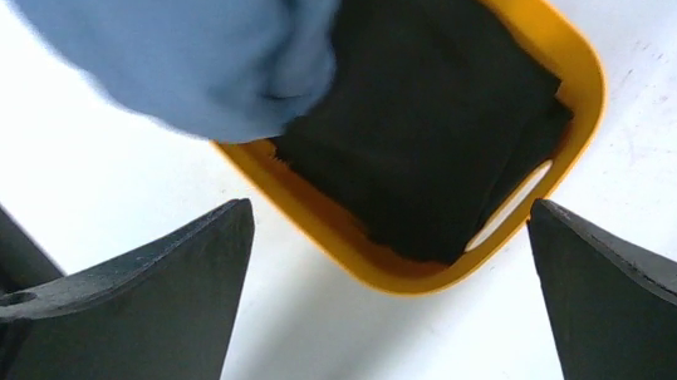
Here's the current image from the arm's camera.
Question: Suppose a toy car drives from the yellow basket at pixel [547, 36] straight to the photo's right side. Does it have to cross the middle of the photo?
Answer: no

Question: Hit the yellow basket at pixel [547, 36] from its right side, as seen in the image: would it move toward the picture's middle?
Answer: yes

